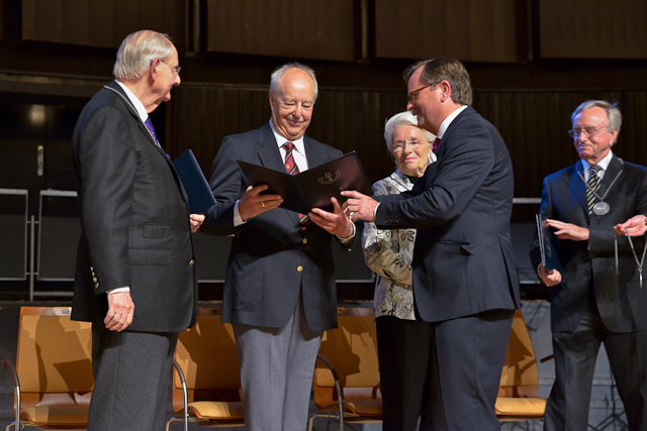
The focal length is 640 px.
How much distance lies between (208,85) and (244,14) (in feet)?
2.96

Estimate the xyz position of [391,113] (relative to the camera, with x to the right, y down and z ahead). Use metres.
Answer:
(0.80, -1.19, 7.52)

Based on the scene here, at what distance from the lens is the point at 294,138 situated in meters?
2.60

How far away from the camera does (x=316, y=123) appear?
7.59 m

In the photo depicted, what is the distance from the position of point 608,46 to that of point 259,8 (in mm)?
3916

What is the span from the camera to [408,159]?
2877 millimetres

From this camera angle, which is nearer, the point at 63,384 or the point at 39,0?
the point at 63,384

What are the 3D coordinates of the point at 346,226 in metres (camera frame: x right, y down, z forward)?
(0.08, 0.04, 2.36)

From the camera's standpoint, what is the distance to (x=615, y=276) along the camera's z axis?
306 centimetres

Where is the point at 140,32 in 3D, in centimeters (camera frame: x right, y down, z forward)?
(-60, -60, 210)

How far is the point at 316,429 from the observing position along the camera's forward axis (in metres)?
3.82

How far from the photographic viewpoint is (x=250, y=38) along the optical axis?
710 centimetres

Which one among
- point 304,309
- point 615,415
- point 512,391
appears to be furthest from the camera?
point 615,415

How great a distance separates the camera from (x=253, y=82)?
7.54 metres

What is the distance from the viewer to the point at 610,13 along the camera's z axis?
7172 mm

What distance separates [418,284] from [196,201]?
83cm

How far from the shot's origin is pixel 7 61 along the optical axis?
22.4ft

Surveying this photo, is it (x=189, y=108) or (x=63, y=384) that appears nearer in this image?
(x=63, y=384)

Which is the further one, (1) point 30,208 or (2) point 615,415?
(1) point 30,208

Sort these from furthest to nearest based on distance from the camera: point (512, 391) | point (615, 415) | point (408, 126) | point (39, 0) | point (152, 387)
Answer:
point (39, 0)
point (615, 415)
point (512, 391)
point (408, 126)
point (152, 387)

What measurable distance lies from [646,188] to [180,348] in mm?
2401

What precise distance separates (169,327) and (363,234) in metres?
1.03

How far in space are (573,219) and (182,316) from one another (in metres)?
2.06
